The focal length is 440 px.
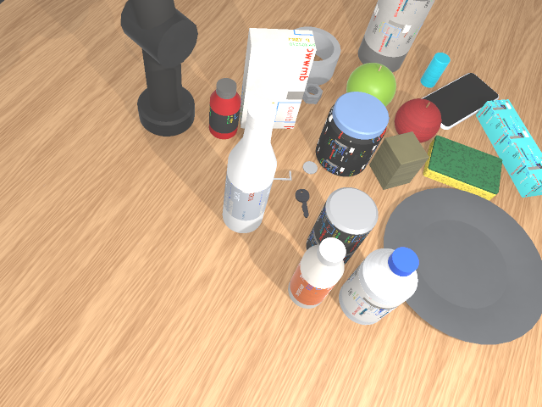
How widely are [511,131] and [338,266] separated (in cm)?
46.3

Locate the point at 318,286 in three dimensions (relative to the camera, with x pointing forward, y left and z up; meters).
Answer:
(0.526, -0.055, -0.097)

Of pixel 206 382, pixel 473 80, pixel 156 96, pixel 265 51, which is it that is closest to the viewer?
pixel 206 382

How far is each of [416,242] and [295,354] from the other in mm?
253

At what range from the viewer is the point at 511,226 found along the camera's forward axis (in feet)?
2.300

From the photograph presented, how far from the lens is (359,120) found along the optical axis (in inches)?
24.98

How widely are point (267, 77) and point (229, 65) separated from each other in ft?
0.624

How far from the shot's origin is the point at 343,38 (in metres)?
0.888

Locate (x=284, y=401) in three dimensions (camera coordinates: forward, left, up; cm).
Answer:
(54.0, -1.6, -24.0)

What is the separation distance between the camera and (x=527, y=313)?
24.87 inches

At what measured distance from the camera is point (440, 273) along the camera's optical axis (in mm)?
653

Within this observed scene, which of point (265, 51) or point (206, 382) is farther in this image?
point (265, 51)

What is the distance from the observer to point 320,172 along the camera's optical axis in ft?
2.352

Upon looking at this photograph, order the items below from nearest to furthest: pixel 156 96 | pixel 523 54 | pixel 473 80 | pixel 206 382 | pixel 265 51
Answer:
pixel 206 382
pixel 265 51
pixel 156 96
pixel 473 80
pixel 523 54

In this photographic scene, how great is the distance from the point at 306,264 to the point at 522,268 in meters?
0.363

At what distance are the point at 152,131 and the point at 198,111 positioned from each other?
0.090m

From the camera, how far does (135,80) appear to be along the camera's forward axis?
75.9 centimetres

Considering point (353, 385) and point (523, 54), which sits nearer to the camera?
point (353, 385)

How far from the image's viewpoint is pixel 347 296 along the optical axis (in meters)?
0.580

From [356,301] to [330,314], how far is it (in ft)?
0.184

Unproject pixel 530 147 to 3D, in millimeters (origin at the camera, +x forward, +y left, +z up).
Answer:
(754, -431, 92)

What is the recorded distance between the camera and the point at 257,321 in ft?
1.912

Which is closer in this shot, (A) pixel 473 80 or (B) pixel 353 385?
(B) pixel 353 385
